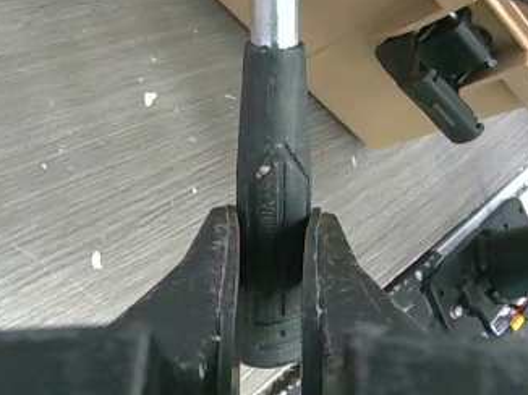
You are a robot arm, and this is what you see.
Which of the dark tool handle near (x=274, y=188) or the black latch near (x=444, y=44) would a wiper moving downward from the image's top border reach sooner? the black latch
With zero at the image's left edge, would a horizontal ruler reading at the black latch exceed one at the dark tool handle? yes
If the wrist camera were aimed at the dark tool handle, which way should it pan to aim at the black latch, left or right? right
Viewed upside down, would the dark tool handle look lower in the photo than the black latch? no
